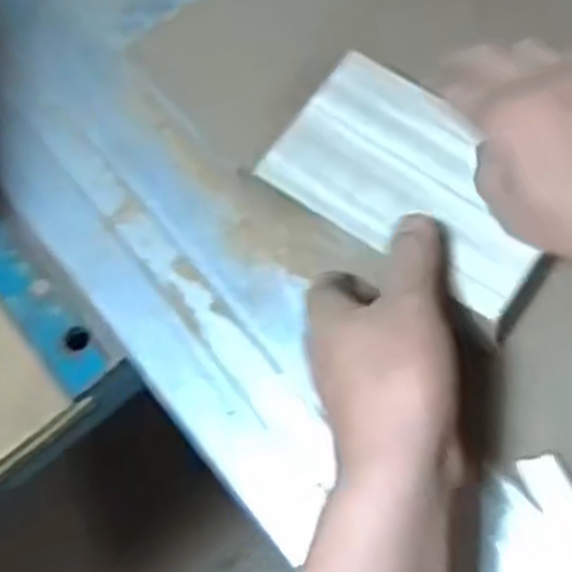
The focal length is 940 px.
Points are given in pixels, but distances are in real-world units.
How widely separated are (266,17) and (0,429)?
1.053ft

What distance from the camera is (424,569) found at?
37.8cm

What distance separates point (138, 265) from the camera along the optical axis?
1.983 feet

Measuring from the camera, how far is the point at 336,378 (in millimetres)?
428

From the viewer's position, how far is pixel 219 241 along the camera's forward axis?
603mm

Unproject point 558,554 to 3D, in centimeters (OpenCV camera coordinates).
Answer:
(14.5, 14.2, 49.9)

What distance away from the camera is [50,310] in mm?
600

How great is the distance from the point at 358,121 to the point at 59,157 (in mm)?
211

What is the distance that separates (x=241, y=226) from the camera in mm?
605

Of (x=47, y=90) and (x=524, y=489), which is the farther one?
(x=47, y=90)

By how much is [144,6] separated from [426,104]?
24.7cm

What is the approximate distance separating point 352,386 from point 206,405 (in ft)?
0.566

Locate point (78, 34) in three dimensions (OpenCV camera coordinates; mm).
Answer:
(-144, -176, 668)

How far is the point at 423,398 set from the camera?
400 millimetres

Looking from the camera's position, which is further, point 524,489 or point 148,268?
point 148,268

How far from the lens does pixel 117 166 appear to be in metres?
0.628

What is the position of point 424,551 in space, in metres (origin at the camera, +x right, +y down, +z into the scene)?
(0.056, 0.105, 0.381)

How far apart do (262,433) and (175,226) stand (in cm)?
14.4

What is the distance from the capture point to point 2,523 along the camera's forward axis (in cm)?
129.6

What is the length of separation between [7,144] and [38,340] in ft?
0.458
